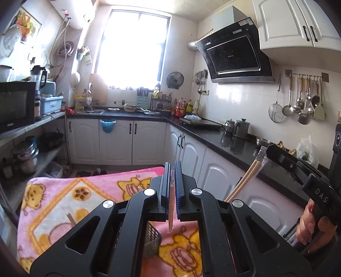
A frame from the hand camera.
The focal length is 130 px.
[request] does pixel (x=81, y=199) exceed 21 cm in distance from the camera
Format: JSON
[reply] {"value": true}
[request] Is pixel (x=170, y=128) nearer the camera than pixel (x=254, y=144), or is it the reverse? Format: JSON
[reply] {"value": "pixel (x=254, y=144)"}
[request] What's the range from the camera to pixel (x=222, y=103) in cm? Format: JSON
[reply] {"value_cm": 148.3}
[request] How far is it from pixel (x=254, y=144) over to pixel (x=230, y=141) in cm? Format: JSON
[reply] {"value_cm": 24.6}
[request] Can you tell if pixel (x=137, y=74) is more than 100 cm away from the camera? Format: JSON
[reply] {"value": true}
